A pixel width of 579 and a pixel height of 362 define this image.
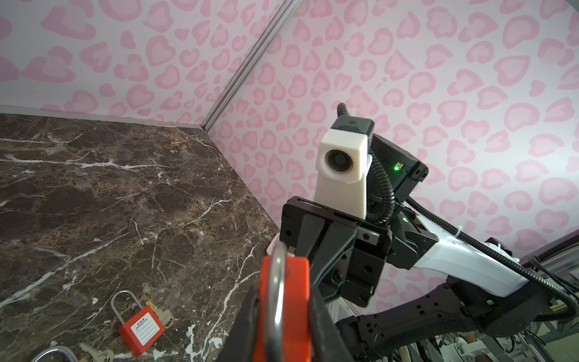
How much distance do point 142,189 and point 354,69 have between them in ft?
2.218

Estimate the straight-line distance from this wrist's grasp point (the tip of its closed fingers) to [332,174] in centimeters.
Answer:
9.7

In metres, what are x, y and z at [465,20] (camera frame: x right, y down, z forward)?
(0.495, -0.402, 0.545)

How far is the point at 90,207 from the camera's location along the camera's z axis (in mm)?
354

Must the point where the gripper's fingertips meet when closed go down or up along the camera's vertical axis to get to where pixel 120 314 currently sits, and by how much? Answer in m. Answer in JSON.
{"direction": "down", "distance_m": 0.132}

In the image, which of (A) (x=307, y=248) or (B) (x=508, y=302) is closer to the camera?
(A) (x=307, y=248)

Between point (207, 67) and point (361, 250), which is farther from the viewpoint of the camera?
point (207, 67)

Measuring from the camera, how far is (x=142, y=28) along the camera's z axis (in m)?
0.439

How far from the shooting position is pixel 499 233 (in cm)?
58.8

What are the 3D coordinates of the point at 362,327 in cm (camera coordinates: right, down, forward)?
(17.1, 28.6, 42.3)

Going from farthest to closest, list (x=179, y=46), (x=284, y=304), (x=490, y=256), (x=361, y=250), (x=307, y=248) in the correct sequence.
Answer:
(x=179, y=46) > (x=490, y=256) > (x=361, y=250) > (x=307, y=248) > (x=284, y=304)

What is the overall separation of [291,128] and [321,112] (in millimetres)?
120

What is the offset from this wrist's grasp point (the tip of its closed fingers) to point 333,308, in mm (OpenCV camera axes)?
(174, 344, 577)

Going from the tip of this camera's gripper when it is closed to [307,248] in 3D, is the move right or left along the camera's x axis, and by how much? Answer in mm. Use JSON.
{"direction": "right", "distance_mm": 21}

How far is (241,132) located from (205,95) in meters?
0.177

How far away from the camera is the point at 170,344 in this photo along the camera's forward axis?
1.035 ft

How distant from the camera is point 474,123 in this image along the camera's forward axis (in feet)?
1.875

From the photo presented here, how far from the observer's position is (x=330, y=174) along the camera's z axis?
163mm

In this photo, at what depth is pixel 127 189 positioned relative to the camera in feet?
1.383

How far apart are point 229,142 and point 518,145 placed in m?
0.909

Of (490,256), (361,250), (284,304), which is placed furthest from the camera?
(490,256)

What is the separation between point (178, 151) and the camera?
60.8 cm

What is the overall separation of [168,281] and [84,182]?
0.230m

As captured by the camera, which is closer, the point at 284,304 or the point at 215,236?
the point at 284,304

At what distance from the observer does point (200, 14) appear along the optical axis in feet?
1.654

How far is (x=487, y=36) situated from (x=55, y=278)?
101.2cm

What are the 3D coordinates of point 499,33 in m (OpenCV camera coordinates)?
(0.569, -0.358, 0.527)
